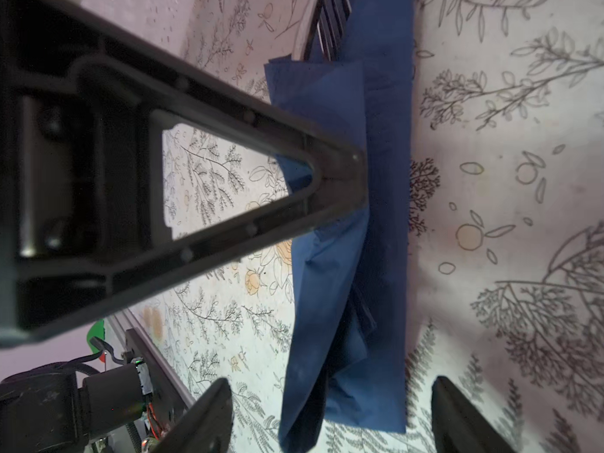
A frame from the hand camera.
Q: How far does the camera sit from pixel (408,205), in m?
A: About 0.114 m.
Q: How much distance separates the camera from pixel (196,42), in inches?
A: Around 10.3 in.
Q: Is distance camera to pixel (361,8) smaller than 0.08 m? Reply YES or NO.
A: NO
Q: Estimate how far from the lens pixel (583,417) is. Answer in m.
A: About 0.076 m from the camera.
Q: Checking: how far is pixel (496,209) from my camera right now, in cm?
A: Maybe 9.2 cm.
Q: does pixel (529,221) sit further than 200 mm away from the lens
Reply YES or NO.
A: NO
